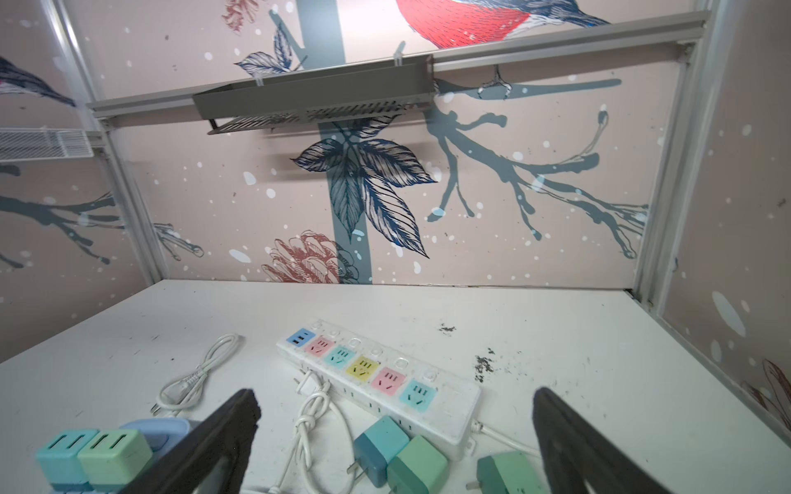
Prompt: Would the power strip have to move left to line up with the gripper? (yes/no)
Response: No.

Prompt: In the photo, does the green plug @ (506, 474) lie right or left of the power strip?
Response: Right.

Prompt: quick one: does the teal plug @ (72, 476) move right or left to get to the power strip?
Response: Right.

Prompt: Answer up or down. In the frame, which way is the green plug @ (506, 474) from the power strip?
Response: Down.

Prompt: For moving the power strip to the teal plug @ (72, 476), state the direction in the image: up or down.
Response: Down.

Prompt: Can you tell me whether moving the gripper 20 cm forward would leave its fingertips short of the green plug @ (506, 474)? (yes/no)
Response: No.

